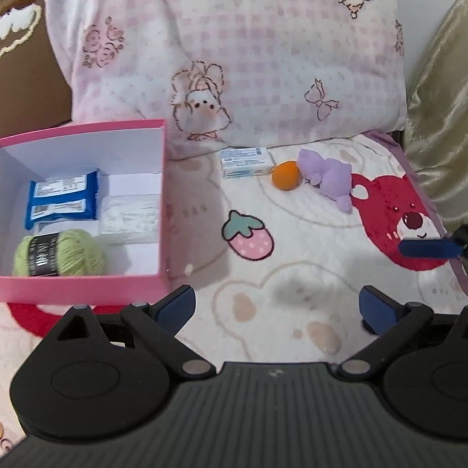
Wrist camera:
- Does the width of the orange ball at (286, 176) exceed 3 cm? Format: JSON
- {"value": true}
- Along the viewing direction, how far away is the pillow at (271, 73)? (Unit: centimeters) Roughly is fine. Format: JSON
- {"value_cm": 39}
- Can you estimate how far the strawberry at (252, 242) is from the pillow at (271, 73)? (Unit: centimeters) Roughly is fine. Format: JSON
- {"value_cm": 27}
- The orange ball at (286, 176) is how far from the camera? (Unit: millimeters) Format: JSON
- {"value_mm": 409}
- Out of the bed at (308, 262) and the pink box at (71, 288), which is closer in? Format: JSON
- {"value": "pink box"}
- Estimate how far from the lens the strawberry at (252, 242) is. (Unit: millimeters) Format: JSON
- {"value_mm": 370}
